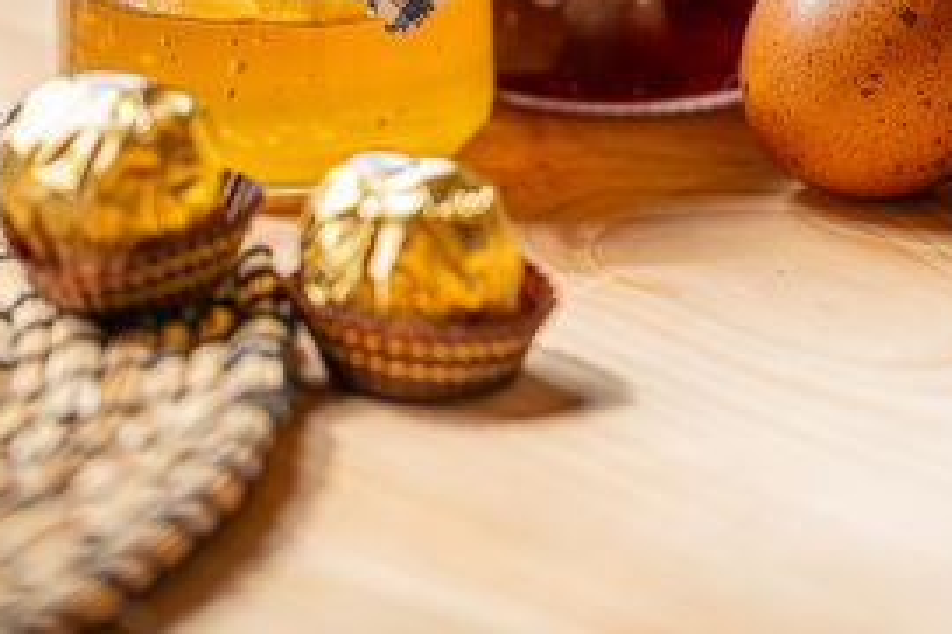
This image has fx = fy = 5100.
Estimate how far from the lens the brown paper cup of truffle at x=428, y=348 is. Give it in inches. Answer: Around 29.3 inches.
